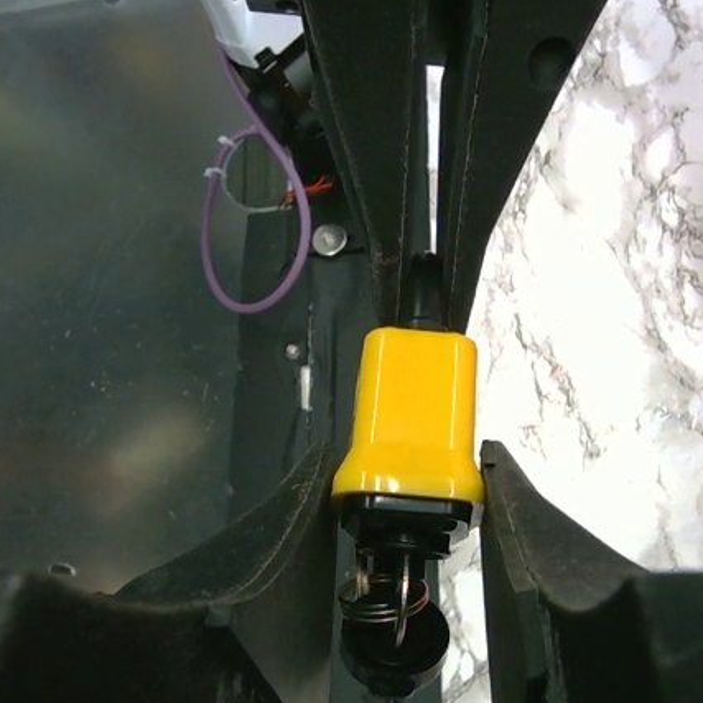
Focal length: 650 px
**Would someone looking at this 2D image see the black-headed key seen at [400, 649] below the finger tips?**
yes

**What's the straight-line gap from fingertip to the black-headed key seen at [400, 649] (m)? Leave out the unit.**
0.042

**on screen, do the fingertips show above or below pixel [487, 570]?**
above

